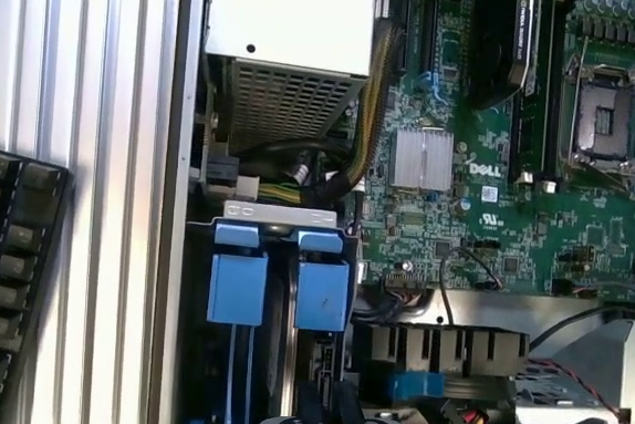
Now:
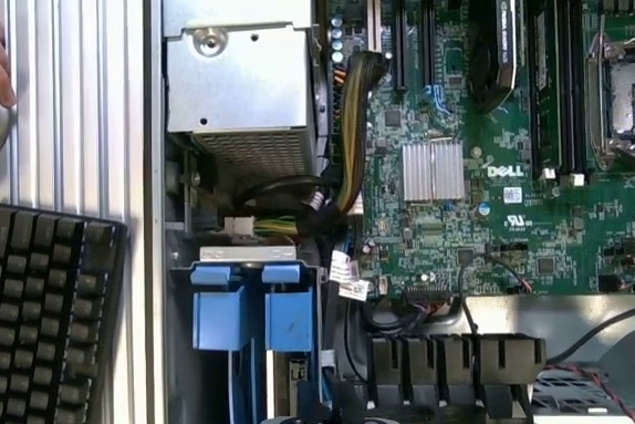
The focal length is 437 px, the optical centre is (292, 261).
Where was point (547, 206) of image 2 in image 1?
[517, 209]
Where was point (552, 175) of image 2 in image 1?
[530, 179]
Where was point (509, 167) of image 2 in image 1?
[489, 167]
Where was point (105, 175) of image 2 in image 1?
[48, 110]
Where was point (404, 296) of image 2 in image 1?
[382, 283]
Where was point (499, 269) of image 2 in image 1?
[471, 264]
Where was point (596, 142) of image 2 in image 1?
[563, 154]
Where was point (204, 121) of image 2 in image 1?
[251, 48]
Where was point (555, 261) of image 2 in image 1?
[519, 262]
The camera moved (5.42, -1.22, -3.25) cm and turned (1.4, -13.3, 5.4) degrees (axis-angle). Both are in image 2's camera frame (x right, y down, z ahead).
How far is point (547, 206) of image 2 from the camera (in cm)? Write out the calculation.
Match in image 1: (517, 209)
Lens distortion: small
Without the rotation = (517, 209) rotated by (-1.4, 13.3, -5.4) degrees = (658, 182)
Shift in x = 658 − 547 = 111 px
Pixels from centre = 658 − 292 = 366 px
Depth = (focal length × move right − pixels from centre × move ahead) / shift = (437 × 5.42 − 366 × (-3.25)) / 111 = (2368.54 − (-1189.5)) / 111 = 3558.04 / 111 = 32.1 cm
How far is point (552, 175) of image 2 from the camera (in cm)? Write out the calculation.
Match in image 1: (530, 179)
Lens distortion: small
Without the rotation = (530, 179) rotated by (-1.4, 13.3, -5.4) degrees = (671, 146)
Shift in x = 671 − 552 = 119 px
Pixels from centre = 671 − 292 = 379 px
Depth = (focal length × move right − pixels from centre × move ahead) / shift = (437 × 5.42 − 379 × (-3.25)) / 119 = (2368.54 − (-1231.75)) / 119 = 3600.29 / 119 = 30.3 cm
